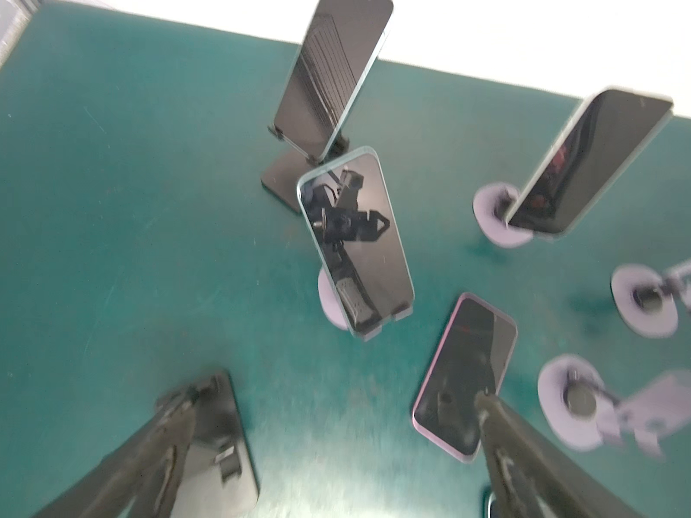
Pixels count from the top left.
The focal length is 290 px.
**Question:** Give the straight-line distance between the purple-edged phone and the tool tip. Use cm.
**Answer:** roughly 27.4cm

